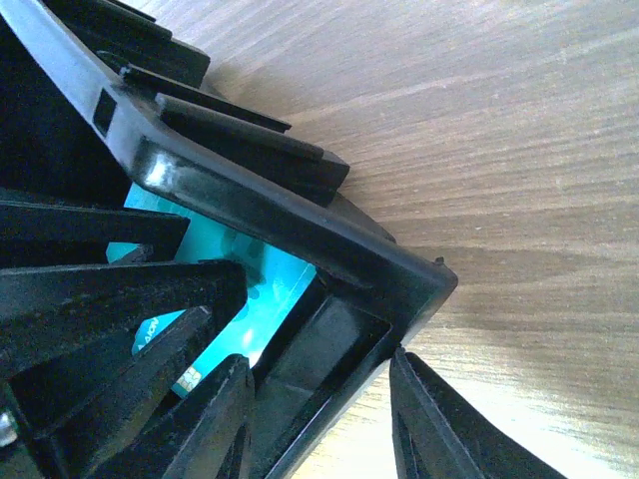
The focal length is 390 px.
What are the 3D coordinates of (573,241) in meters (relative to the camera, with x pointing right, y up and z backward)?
(0.061, 0.000, -0.094)

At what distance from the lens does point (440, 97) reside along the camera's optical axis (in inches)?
4.46

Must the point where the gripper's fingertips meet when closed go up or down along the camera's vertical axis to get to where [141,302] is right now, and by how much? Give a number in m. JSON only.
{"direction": "up", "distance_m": 0.020}

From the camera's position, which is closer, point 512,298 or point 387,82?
point 512,298

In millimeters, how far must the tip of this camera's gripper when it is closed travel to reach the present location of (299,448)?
19

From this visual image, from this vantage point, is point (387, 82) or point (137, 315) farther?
point (387, 82)

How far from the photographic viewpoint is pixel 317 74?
14.0 centimetres

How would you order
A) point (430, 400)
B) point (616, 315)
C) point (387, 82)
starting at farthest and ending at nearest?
point (387, 82) > point (616, 315) > point (430, 400)

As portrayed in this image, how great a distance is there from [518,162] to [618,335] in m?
0.047

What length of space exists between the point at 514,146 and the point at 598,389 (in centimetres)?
6.3

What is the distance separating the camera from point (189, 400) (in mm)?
69

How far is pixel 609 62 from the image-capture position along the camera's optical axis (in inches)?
3.52

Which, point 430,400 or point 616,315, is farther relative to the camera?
point 616,315

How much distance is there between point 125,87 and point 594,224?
0.352 ft

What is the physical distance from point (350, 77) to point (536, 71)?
0.057m

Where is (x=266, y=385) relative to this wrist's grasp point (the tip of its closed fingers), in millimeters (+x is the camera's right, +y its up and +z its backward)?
(-14, -3, -2)

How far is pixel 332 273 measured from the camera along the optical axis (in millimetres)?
78

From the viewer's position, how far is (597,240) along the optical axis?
9.1 centimetres

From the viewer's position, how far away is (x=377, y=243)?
0.253ft

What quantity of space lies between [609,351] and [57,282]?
0.118 meters

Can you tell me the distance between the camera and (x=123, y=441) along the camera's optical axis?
9.0cm

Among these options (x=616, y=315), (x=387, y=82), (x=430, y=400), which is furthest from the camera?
(x=387, y=82)

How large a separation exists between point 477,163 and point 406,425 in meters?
0.070

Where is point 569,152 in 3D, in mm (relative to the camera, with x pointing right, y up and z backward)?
(61, 22, -94)

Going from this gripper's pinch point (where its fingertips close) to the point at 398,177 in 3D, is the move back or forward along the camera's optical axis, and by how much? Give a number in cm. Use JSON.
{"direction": "forward", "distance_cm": 2.6}

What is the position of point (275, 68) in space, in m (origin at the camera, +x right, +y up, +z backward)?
(-0.018, 0.068, -0.152)

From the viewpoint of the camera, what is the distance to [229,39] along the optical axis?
6.64 inches
